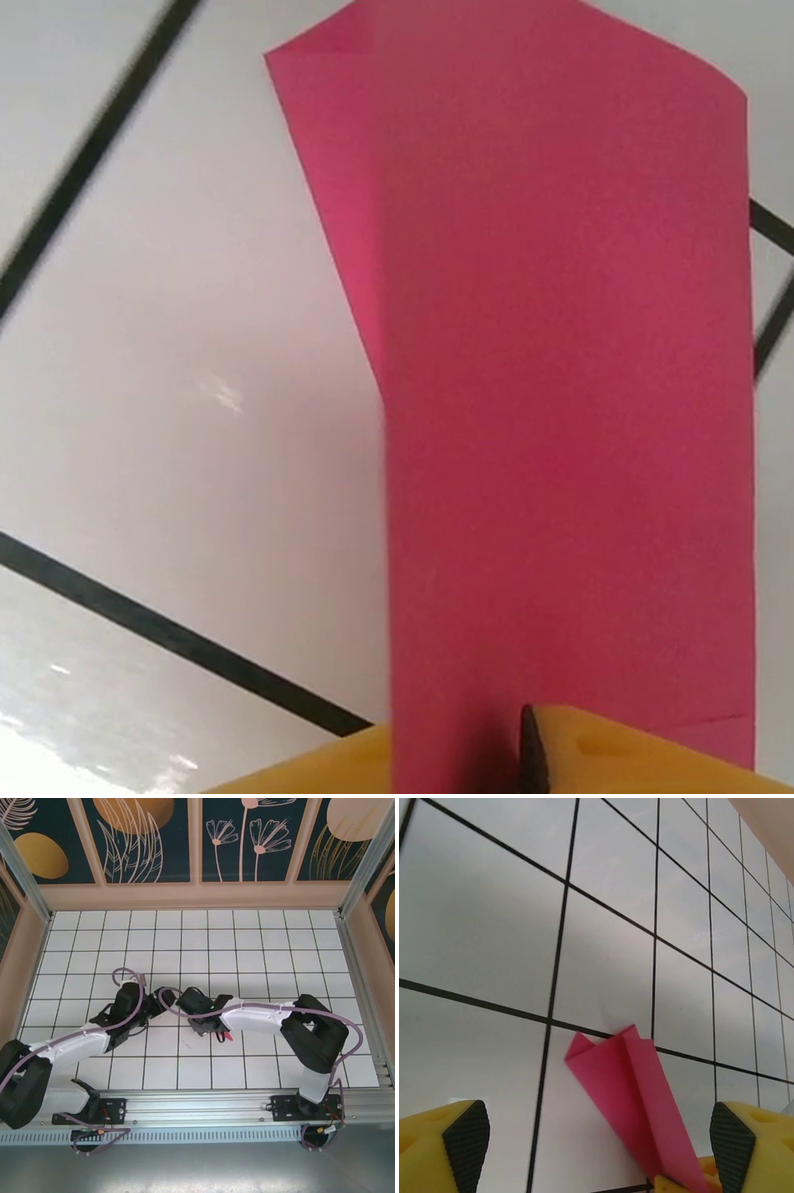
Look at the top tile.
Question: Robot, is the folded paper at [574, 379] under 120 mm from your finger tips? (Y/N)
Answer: Y

